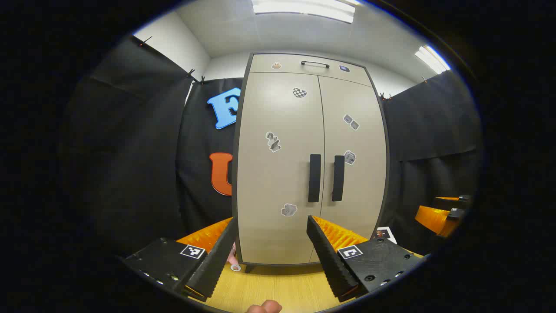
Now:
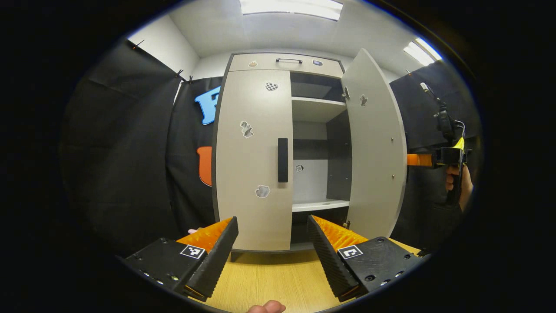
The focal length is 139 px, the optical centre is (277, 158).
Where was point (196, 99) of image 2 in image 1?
[209, 101]
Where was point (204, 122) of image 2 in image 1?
[217, 126]
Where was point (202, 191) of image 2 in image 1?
[213, 199]
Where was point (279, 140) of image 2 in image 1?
[312, 155]
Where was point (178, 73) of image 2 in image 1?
[189, 72]
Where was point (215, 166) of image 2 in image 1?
[236, 181]
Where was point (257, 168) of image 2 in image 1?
[284, 185]
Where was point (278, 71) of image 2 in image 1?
[305, 76]
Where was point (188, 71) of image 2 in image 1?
[200, 71]
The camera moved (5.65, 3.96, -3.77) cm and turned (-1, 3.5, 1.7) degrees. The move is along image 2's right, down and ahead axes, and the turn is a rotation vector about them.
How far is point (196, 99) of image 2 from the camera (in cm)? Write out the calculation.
Same point in image 1: (209, 101)
Lens distortion: too large to triangulate
Estimated depth ~ 79.0 cm
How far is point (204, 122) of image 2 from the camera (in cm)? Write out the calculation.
Same point in image 1: (217, 126)
Lens distortion: too large to triangulate
Estimated depth ~ 79.4 cm
